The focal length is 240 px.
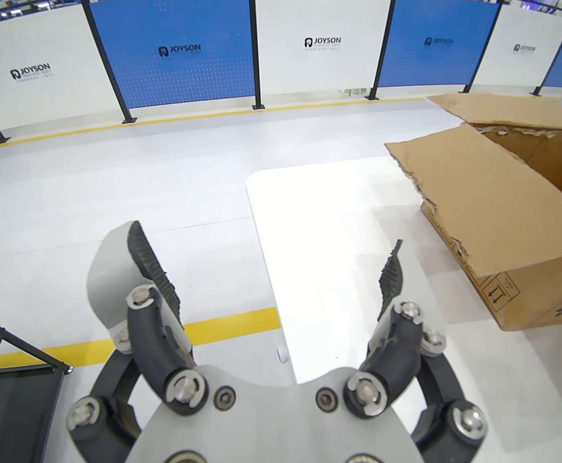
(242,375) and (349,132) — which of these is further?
(349,132)

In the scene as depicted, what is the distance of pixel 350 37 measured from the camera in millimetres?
2471

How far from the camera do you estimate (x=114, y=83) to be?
2.227m

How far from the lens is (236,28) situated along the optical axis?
2204 mm

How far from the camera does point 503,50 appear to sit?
9.411 feet

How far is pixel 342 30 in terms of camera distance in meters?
2.408

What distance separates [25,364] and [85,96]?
2549 mm

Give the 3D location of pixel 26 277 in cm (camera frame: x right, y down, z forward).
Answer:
(-128.8, 23.5, 110.4)

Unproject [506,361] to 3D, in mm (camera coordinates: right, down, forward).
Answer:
(258, 148, 264)

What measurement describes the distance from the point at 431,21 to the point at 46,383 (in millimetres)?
4148

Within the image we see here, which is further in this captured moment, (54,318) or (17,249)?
(17,249)

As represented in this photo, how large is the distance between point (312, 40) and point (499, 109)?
8.861 feet

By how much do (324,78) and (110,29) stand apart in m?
2.148

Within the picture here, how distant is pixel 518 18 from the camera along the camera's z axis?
259.4 centimetres

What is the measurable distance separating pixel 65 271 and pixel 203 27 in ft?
7.744

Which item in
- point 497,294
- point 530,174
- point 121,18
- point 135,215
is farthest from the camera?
point 121,18

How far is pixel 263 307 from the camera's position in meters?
1.048

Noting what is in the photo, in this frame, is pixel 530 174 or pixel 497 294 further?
pixel 497 294

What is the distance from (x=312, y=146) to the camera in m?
2.092

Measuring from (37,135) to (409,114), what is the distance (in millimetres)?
3975

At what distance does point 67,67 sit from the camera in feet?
6.694

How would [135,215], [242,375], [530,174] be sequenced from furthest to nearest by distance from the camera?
[135,215] → [242,375] → [530,174]

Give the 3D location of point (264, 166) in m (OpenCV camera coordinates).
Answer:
(-0.125, -0.495, 1.851)
